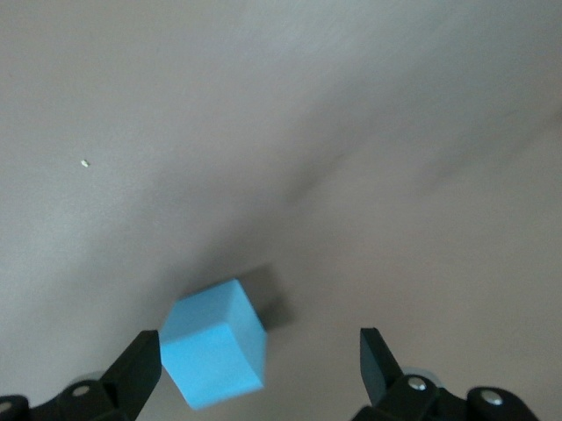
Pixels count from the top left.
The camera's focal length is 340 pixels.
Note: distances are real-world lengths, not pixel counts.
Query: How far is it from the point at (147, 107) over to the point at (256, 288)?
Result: 161 millimetres
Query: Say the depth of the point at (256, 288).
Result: 281 millimetres
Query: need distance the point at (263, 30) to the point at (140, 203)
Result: 152 millimetres
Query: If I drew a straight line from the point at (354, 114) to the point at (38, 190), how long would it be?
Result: 241 millimetres
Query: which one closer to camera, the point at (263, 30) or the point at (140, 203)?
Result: The point at (263, 30)
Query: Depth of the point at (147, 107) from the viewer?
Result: 236 millimetres
